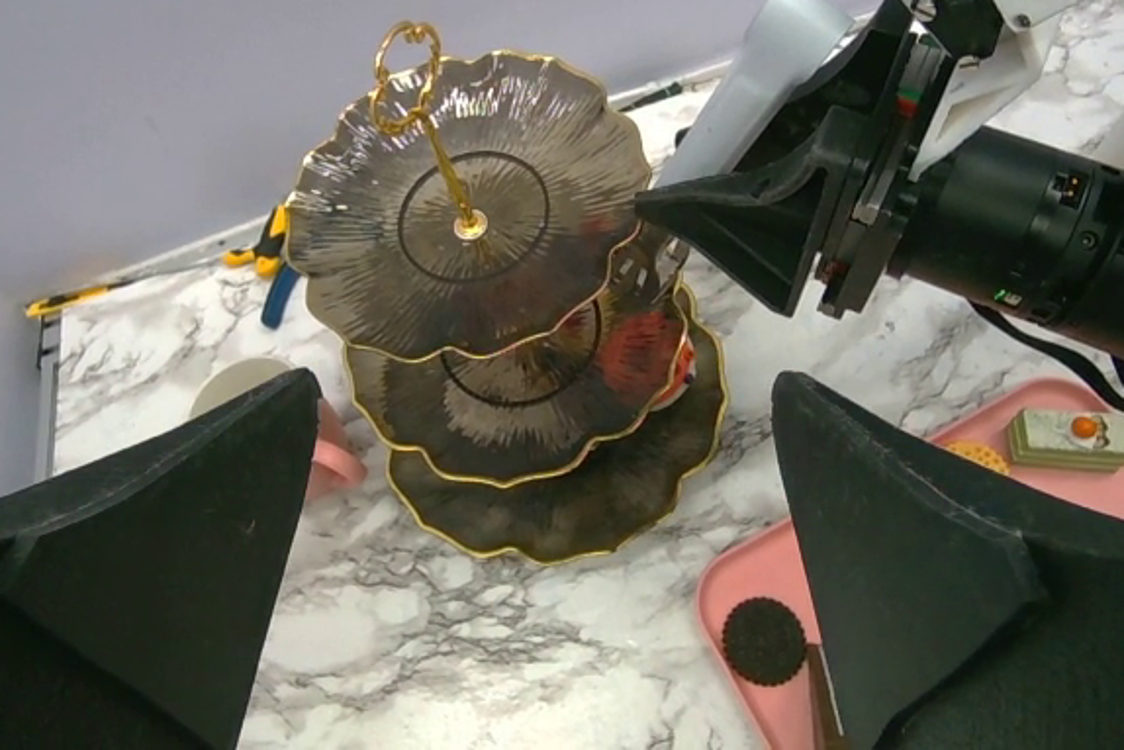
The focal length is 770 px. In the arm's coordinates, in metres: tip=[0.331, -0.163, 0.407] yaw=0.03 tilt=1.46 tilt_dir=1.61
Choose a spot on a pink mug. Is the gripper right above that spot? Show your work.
Pink mug: at (339, 470)
Spot straight below the gripper: (641, 666)
Offset right in the picture ≈ -0.182 m
Offset up in the picture ≈ 0.105 m
Picture right, in the arm's axes = (cos(yaw), sin(yaw)) = (cos(0.03), sin(0.03)) = (1.000, 0.030)
Picture up, in the arm's axes = (-sin(yaw), cos(yaw)) = (-0.030, 1.000)
Move = offset right × picture right + offset up × picture up = -0.182 × (1.000, 0.030) + 0.105 × (-0.030, 1.000) = (-0.185, 0.100) m
New position = tip + move = (0.331, -0.163) + (-0.185, 0.100) = (0.146, -0.063) m
Distance to move = √((-0.185)² + 0.100²) = 0.210 m
Lined up (within 0.02 m)? 0.210 ≥ 0.02, so no
